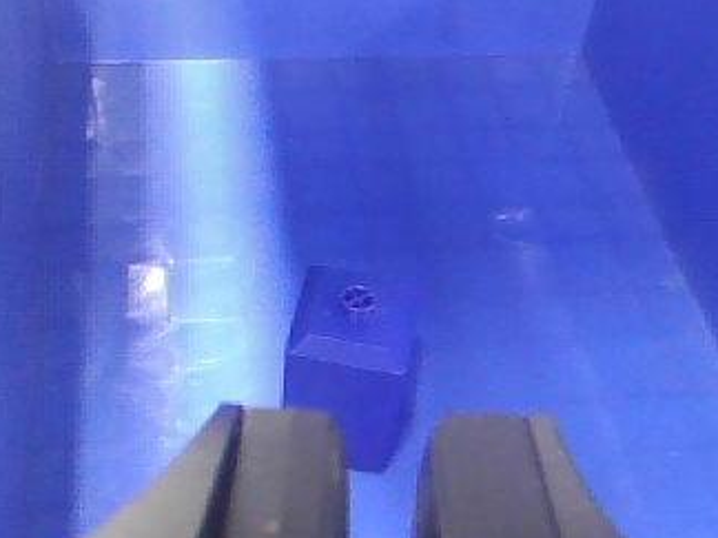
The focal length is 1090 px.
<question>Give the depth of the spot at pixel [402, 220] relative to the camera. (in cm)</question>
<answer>54.2 centimetres.</answer>
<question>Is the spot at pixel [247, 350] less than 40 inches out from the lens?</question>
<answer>Yes.</answer>
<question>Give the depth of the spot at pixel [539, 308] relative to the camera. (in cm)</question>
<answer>51.0 centimetres.</answer>
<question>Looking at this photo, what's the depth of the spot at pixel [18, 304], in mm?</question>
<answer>428 millimetres.</answer>
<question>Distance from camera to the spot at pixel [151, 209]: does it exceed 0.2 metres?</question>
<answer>Yes.</answer>
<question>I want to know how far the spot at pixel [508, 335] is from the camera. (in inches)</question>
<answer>19.6 inches.</answer>
